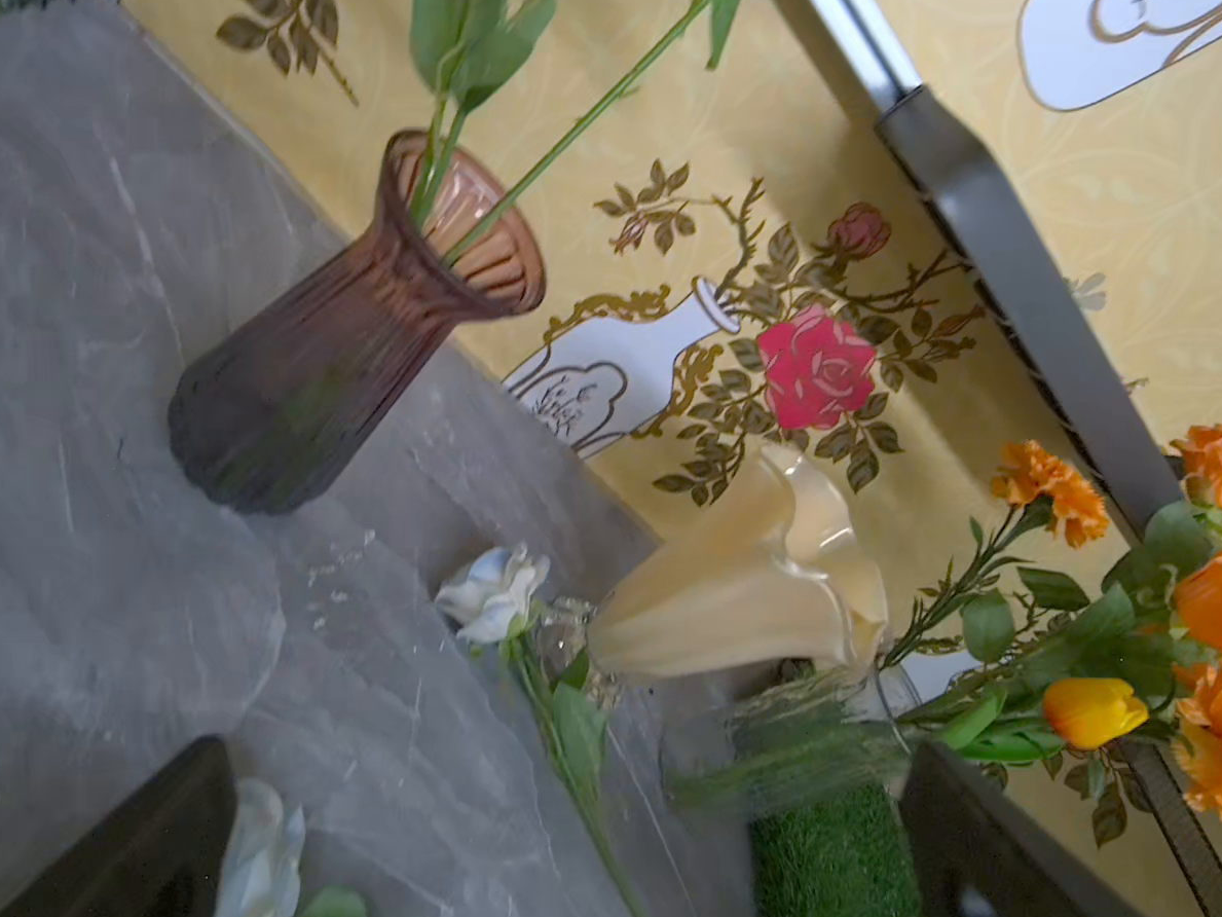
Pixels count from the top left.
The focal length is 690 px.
How far does the soft cream bloom located at [487, 596] lie from the point of view of this shot?
=> 45.2 centimetres.
How far is the smoky purple-brown vase from where the picture was taken?
=> 35.3 centimetres.
Jaw opening for the soft cream bloom located at [487, 596]?
=> 5.3 centimetres.
